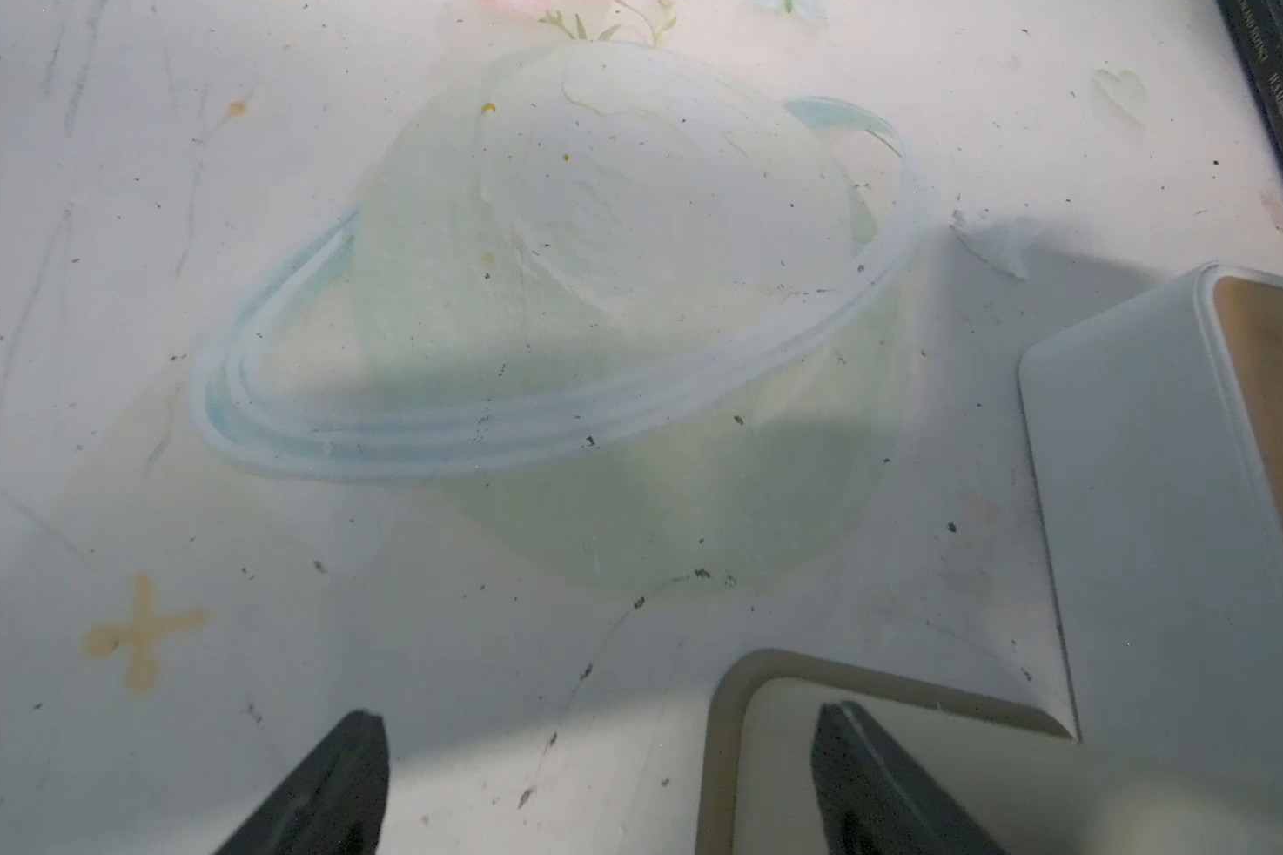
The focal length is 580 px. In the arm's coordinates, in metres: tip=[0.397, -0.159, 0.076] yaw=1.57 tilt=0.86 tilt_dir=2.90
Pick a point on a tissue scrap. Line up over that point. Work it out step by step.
Tissue scrap: pixel (997, 244)
Spot straight below the gripper: (535, 680)
Error right in the picture ≈ 0.190 m
Error up in the picture ≈ 0.151 m
Picture right, in the arm's axes = (cos(yaw), sin(yaw)) = (cos(1.57), sin(1.57)) = (0.001, 1.000)
Picture up, in the arm's axes = (-sin(yaw), cos(yaw)) = (-1.000, 0.001)
Move = error right × picture right + error up × picture up = 0.190 × (0.001, 1.000) + 0.151 × (-1.000, 0.001) = (-0.151, 0.190) m
New position = tip + move = (0.397, -0.159) + (-0.151, 0.190) = (0.246, 0.031) m
Length of the move = √((-0.151)² + 0.190²) = 0.243 m
Lined up to begin with (within 0.02 m)? 0.243 ≥ 0.02, so no
